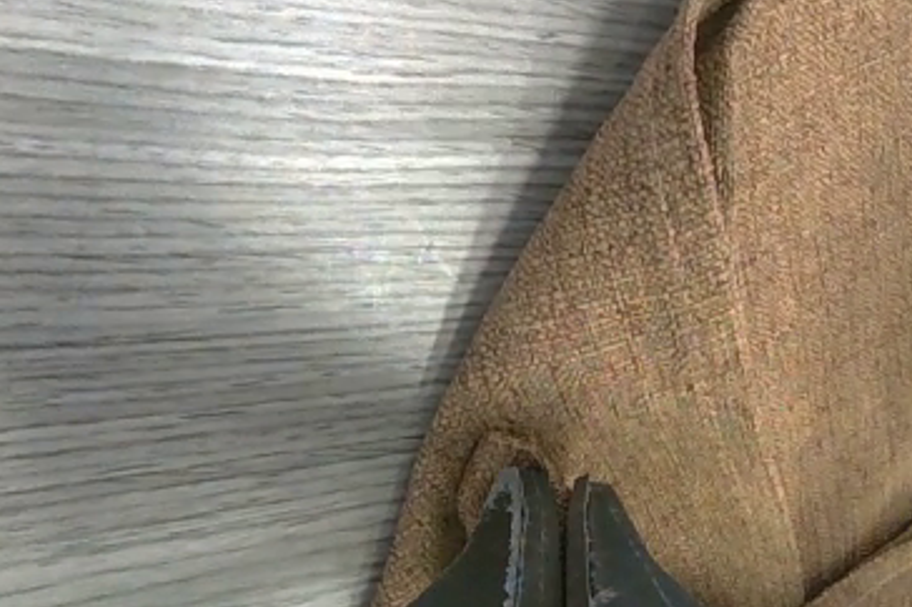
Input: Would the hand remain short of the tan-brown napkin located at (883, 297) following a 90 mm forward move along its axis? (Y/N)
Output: N
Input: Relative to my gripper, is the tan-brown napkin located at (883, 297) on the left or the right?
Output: The tan-brown napkin located at (883, 297)? right.
